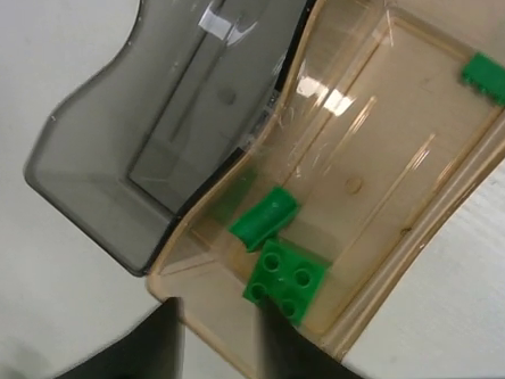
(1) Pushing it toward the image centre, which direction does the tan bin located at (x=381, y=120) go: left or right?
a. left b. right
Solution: a. left
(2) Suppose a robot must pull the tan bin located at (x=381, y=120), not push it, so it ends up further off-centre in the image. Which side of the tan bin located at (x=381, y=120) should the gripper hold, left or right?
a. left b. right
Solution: b. right
